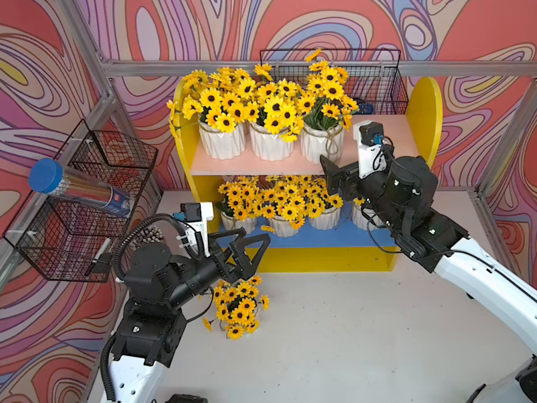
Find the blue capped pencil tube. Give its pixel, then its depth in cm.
(78, 188), 67.4 cm
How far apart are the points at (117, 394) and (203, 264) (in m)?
0.210
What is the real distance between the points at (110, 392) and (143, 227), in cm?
21.7
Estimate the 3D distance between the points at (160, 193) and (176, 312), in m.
0.834
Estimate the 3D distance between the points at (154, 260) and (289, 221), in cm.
37.3
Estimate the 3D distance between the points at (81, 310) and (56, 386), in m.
0.168
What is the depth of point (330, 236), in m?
0.922
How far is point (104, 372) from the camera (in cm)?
44.5
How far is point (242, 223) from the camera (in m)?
0.877
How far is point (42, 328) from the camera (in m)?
0.729
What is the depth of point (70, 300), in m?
0.814
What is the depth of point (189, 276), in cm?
54.3
